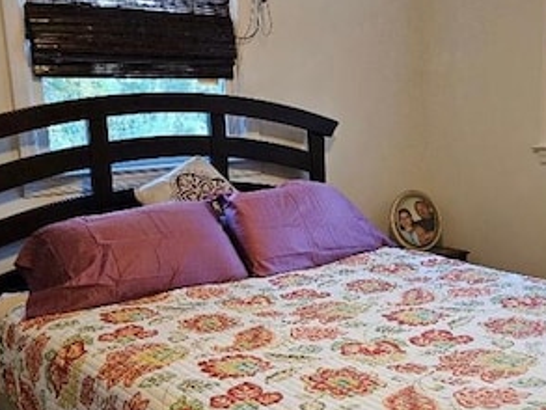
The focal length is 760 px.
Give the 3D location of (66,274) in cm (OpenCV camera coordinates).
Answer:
(-67, 23, 253)

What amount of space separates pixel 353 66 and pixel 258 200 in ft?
3.65

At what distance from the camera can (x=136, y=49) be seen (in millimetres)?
3101

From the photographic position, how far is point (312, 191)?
3118 millimetres

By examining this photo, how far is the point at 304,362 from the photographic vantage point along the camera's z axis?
1.86 meters

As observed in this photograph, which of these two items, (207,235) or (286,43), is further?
(286,43)

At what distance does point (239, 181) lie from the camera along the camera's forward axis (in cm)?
342

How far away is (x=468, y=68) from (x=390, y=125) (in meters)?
0.49

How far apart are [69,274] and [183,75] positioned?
1.09 m

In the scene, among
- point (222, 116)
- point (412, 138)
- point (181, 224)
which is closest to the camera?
point (181, 224)

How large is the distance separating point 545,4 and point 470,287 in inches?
59.6

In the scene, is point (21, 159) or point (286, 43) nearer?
point (21, 159)

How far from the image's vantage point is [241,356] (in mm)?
1922

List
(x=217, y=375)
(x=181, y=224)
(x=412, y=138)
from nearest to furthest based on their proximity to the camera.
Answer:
(x=217, y=375), (x=181, y=224), (x=412, y=138)

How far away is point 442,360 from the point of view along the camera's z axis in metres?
1.82

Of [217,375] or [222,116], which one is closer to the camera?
[217,375]

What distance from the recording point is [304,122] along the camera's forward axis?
3.48 meters

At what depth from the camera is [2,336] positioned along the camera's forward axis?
2536 mm

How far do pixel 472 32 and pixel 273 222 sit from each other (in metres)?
1.54

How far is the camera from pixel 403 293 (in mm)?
2486

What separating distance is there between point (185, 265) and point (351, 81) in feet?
5.07

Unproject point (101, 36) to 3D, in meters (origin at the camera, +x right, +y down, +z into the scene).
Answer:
(-0.66, -0.65, 3.02)

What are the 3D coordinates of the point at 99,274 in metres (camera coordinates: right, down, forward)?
(-0.56, 0.23, 2.50)
